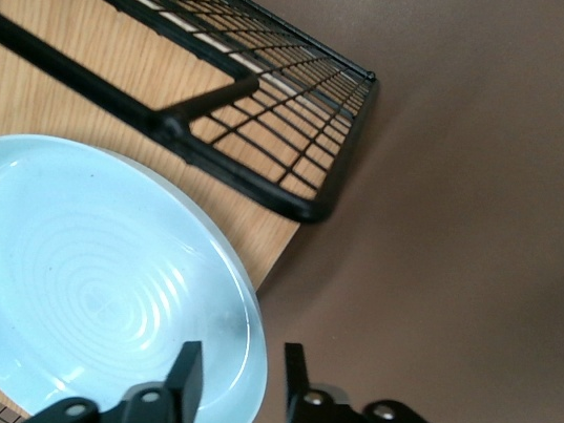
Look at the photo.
- What's the 3D distance the point at (537,319) to the point at (394,336)?
- 11.4 cm.
- the point at (537,319) or the point at (556,100) nearer to camera
- The point at (556,100).
- How far into the scene is the point at (394,336), counting from the camera?
- 36.7 cm.
- what is distance of the point at (515,414) to the camera
- 36.5 cm.
- Determine whether the point at (28,234) or the point at (385,307) is closer to the camera.
- The point at (28,234).
- Depth estimate for the point at (283,314), please.
- 39.0 cm.
